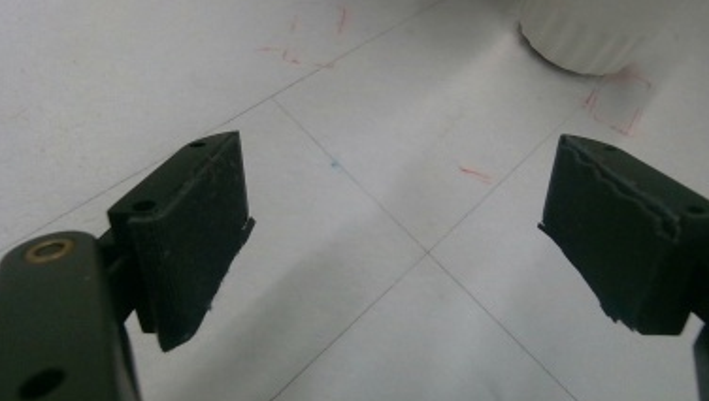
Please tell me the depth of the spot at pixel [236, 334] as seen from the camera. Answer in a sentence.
The range from the camera to the spot at pixel [236, 334] is 13.0 centimetres.

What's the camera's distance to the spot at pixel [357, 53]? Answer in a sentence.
The camera is separated from the spot at pixel [357, 53] by 19.4 centimetres.

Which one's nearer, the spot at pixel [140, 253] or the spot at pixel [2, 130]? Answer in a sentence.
Out of the spot at pixel [140, 253] and the spot at pixel [2, 130], closest to the camera is the spot at pixel [140, 253].

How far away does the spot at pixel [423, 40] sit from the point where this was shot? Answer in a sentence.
The camera depth at the spot at pixel [423, 40] is 20.2 centimetres.

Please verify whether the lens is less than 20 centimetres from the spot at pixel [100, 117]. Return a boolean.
true

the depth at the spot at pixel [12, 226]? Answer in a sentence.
Measured from the camera, the spot at pixel [12, 226] is 13.9 centimetres away.

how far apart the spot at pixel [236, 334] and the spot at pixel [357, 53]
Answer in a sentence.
A string stretched from the spot at pixel [236, 334] to the spot at pixel [357, 53] would measure 13.4 centimetres.

